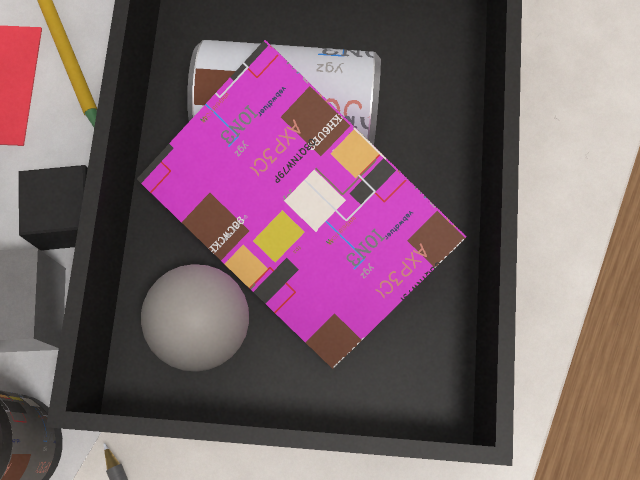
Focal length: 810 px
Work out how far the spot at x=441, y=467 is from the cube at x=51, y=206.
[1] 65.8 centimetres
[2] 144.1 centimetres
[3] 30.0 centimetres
3
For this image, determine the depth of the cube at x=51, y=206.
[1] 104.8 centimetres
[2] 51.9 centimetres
2
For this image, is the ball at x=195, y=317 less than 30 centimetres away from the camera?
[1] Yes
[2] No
2
